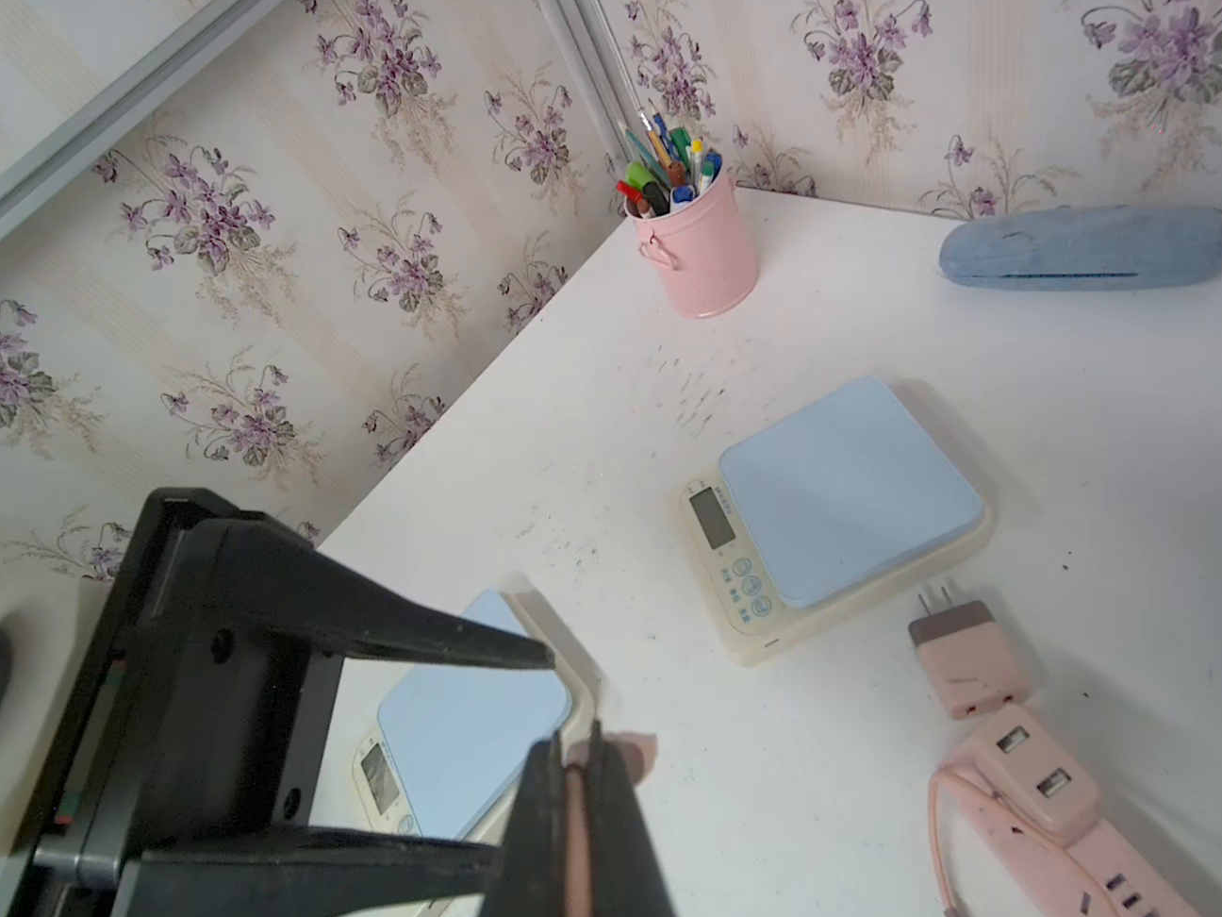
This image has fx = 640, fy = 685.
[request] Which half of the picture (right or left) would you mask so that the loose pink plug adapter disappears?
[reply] right
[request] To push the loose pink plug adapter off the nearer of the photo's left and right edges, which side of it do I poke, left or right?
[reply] left
